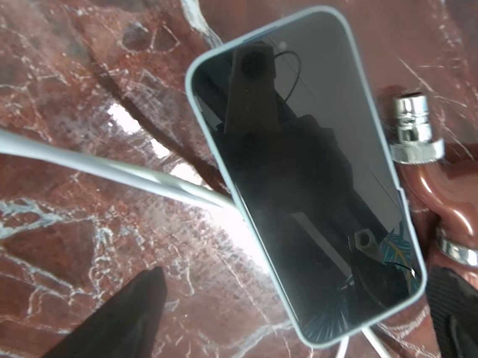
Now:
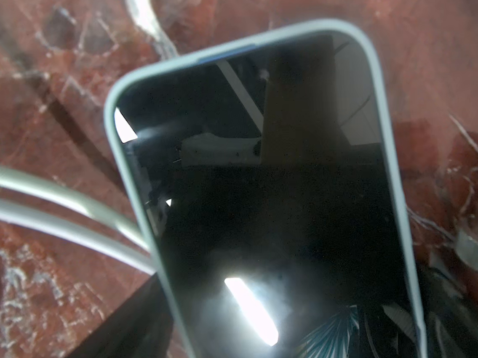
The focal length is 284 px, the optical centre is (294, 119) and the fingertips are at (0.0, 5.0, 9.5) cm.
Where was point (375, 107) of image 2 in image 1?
[352, 58]
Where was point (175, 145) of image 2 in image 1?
[232, 100]
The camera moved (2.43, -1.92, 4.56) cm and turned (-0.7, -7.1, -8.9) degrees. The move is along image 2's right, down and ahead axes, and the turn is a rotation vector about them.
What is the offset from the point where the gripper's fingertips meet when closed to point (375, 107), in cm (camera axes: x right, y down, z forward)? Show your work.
Same point in image 1: (352, 58)
Lens distortion: small, but non-square pixels can throw off triangulation
Depth by eye: about 7.8 cm
Right of the camera = (x - centre x) * depth / focal length = (375 - 294) * 7.8 / 284 = 2.2 cm
Down from the camera = (y - centre y) * depth / focal length = (107 - 119) * 7.8 / 284 = -0.3 cm
From the fingertips = (right, down, depth) - fingertips = (2.2, -0.3, 7.8) - (0.0, 5.0, 9.5) = (2.2, -5.3, -1.7) cm
If I closed now, would that point be between the fingertips? no
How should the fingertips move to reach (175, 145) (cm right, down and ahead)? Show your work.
Same point in image 1: (232, 100)
Lens distortion: small
Corrected for the turn = (232, 100) rotated by (0.7, 7.1, 8.9) degrees = (272, 90)
Shift in x = 272 - 175 = 97 px
Pixels from centre = 272 - 294 = -22 px
Depth = (focal length * move right - pixels from centre * move ahead) / shift = (284 * 2.43 - (-22) * 4.56) / 97 = (690.12 - (-100.32)) / 97 = 790.44 / 97 = 8.1 cm
Right of the camera = (x - centre x) * depth / focal length = (175 - 294) * 8.1 / 284 = -3.4 cm
Down from the camera = (y - centre y) * depth / focal length = (145 - 119) * 8.1 / 284 = 0.7 cm
From the fingertips = (right, down, depth) - fingertips = (-3.4, 0.7, 8.1) - (0.0, 5.0, 9.5) = (-3.4, -4.3, -1.4) cm
If I closed now, would that point be between the fingertips? no
